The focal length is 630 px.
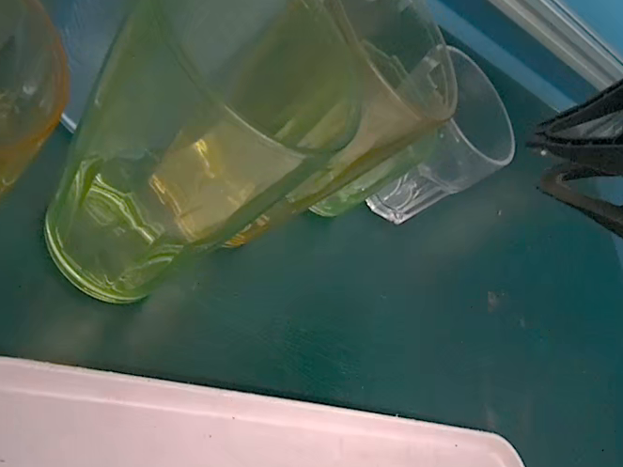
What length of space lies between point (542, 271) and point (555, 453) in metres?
0.174

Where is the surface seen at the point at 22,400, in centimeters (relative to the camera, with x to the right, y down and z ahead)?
(-11.5, 6.3, 24.7)

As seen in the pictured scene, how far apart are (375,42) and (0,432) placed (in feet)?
0.713

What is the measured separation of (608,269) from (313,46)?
0.561 metres

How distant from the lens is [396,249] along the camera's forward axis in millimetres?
456

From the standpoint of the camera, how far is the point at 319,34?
25.2 cm

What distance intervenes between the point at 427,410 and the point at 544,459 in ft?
0.441

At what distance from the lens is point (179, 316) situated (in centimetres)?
31.6

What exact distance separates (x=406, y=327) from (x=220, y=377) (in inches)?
6.19

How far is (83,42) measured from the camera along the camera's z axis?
11.53 inches

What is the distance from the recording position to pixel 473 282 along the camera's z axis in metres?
0.504

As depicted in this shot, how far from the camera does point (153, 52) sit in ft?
0.664

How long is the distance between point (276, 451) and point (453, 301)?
215 mm

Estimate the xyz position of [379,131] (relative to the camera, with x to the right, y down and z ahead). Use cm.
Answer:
(2.8, -3.6, 26.7)

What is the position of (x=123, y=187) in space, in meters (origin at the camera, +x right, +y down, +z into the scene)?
(-0.068, -0.013, 0.237)

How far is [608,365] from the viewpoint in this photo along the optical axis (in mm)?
601

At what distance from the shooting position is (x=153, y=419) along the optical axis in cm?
27.7

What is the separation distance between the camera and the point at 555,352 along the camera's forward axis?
542 millimetres
